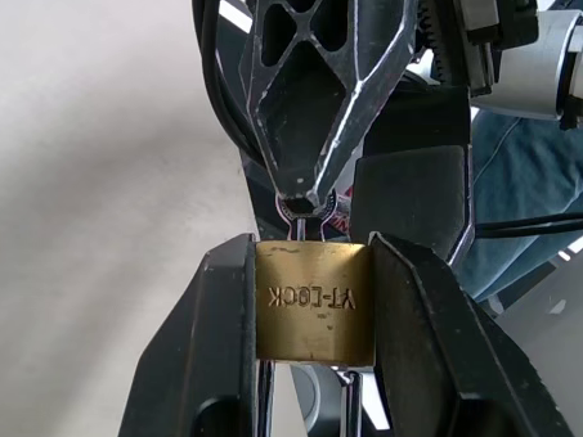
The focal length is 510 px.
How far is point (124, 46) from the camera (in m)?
0.433
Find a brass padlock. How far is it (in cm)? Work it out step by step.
Location: (313, 284)
Endpoints: (314, 242), (314, 361)
Apparent size = 361 - 242 = 119 px
Real size ~ 2.2 cm
Distance = focal length * real size / apparent size = 510 * 2.2 / 119 = 9.4 cm
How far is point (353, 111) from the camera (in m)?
0.080
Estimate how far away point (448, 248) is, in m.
0.131
